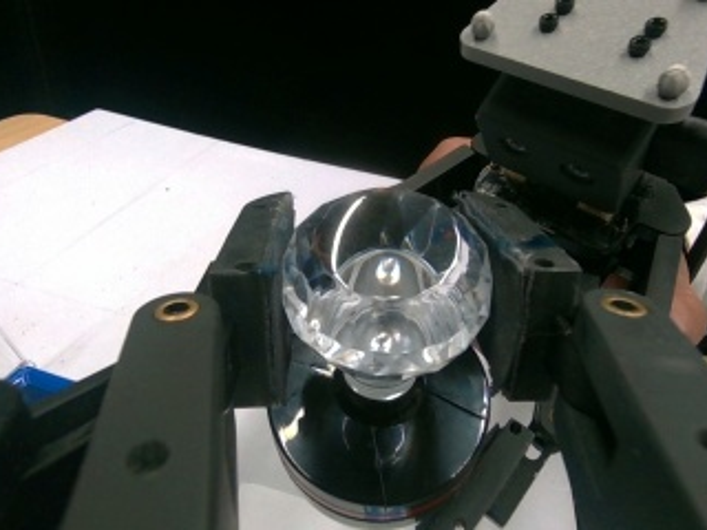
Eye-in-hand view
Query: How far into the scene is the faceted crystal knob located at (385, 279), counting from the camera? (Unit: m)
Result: About 0.093 m from the camera.
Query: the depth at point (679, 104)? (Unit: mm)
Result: Somewhere near 95 mm.
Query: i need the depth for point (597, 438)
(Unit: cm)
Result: Somewhere near 7.0 cm.
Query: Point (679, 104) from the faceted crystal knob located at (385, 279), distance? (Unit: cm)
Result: ~6.8 cm
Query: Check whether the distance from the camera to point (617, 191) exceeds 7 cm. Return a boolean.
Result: true
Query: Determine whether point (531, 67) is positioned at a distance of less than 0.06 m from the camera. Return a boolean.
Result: false
